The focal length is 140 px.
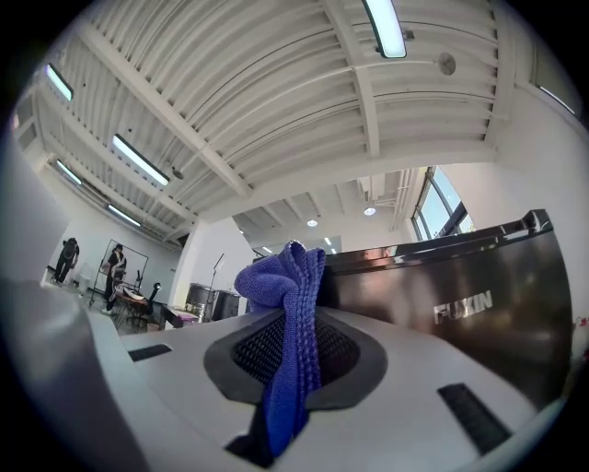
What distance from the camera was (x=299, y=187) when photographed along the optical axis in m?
1.876

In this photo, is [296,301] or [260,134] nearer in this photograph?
[296,301]

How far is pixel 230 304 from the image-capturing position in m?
3.444

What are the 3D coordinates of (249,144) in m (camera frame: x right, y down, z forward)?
(-0.640, -1.215, 1.577)

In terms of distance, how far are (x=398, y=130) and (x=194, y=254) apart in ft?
13.536

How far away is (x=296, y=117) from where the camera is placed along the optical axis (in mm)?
1279

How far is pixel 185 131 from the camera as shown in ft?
3.897

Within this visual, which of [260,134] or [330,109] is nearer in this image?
[330,109]

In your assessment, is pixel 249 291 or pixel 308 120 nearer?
pixel 249 291

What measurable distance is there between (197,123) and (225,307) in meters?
3.963

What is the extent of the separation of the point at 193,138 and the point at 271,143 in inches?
40.62

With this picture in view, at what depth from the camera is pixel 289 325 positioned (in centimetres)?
8.3

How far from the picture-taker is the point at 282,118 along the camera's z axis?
130.1cm

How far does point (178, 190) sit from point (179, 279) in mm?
1823

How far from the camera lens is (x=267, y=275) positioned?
0.342 ft

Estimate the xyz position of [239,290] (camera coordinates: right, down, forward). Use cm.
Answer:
(-4.9, 4.5, 10.7)

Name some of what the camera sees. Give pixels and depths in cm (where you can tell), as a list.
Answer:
- cloth (290, 313): 8.7 cm
- fridge door (460, 304)

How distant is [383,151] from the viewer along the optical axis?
4.648 ft
